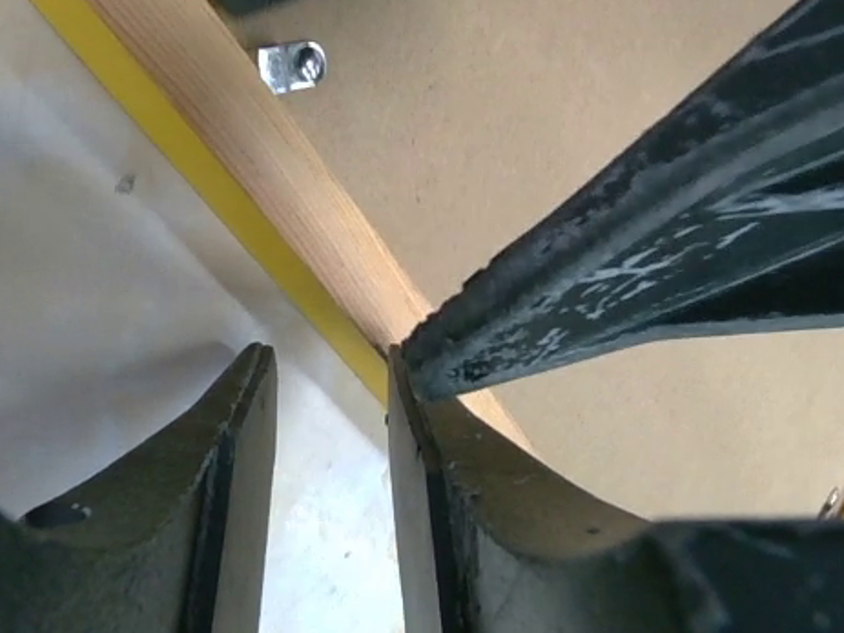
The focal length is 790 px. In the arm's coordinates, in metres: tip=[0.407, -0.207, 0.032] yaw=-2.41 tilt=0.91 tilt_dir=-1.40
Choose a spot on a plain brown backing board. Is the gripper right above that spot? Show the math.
Plain brown backing board: pixel (524, 41)
Where the gripper would land: (293, 348)
Gap right in the picture ≈ 0.061 m
Gap up in the picture ≈ 0.065 m
Picture right, in the arm's axes = (cos(yaw), sin(yaw)) = (cos(-2.41), sin(-2.41)) = (-0.744, -0.668)
Picture up, in the arm's axes = (-sin(yaw), cos(yaw)) = (0.668, -0.744)
Move = gap right × picture right + gap up × picture up = 0.061 × (-0.744, -0.668) + 0.065 × (0.668, -0.744) = (-0.002, -0.089) m
Goal = tip + move = (0.407, -0.207) + (-0.002, -0.089) = (0.405, -0.296) m
Distance to move = √((-0.002)² + (-0.089)²) = 0.089 m
Lined up (within 0.02 m)? 0.089 ≥ 0.02, so no
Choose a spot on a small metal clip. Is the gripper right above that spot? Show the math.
Small metal clip: pixel (292, 64)
Where the gripper would land: (293, 348)
Gap right in the picture ≈ -0.007 m
Gap up in the picture ≈ 0.055 m
Picture right, in the arm's axes = (cos(yaw), sin(yaw)) = (cos(-2.41), sin(-2.41)) = (-0.744, -0.668)
Picture up, in the arm's axes = (-sin(yaw), cos(yaw)) = (0.668, -0.744)
Move = gap right × picture right + gap up × picture up = -0.007 × (-0.744, -0.668) + 0.055 × (0.668, -0.744) = (0.042, -0.036) m
Goal = tip + move = (0.407, -0.207) + (0.042, -0.036) = (0.449, -0.243) m
Distance to move = √(0.042² + (-0.036)²) = 0.055 m
Lined up (within 0.02 m)? 0.055 ≥ 0.02, so no
